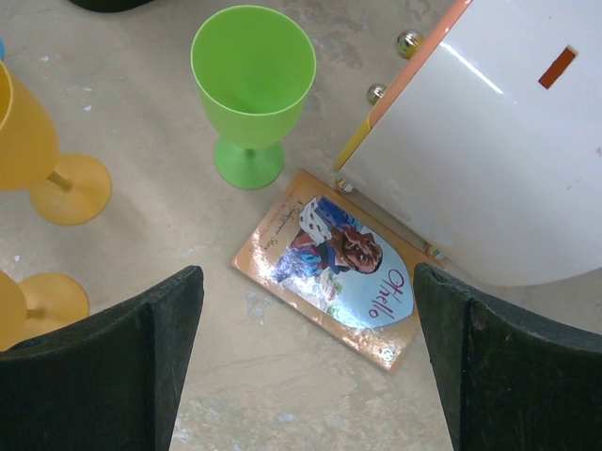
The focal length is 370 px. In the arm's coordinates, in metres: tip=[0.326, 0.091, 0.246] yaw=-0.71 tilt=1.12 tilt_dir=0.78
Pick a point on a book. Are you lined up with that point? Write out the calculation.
Book: pixel (318, 253)
Spot straight below the gripper: (266, 296)
Offset right in the picture ≈ 0.052 m
Offset up in the picture ≈ 0.044 m
Picture right, in the arm's axes = (cos(yaw), sin(yaw)) = (cos(-0.71), sin(-0.71)) = (0.758, -0.652)
Picture up, in the arm's axes = (-sin(yaw), cos(yaw)) = (0.652, 0.758)
Move = offset right · picture right + offset up · picture up = 0.052 · (0.758, -0.652) + 0.044 · (0.652, 0.758) = (0.068, -0.001) m
New position = tip + move = (0.326, 0.091) + (0.068, -0.001) = (0.394, 0.090) m
Length of the move = √(0.068² + (-0.001)²) = 0.068 m
Lined up (within 0.02 m)? 0.068 ≥ 0.02, so no
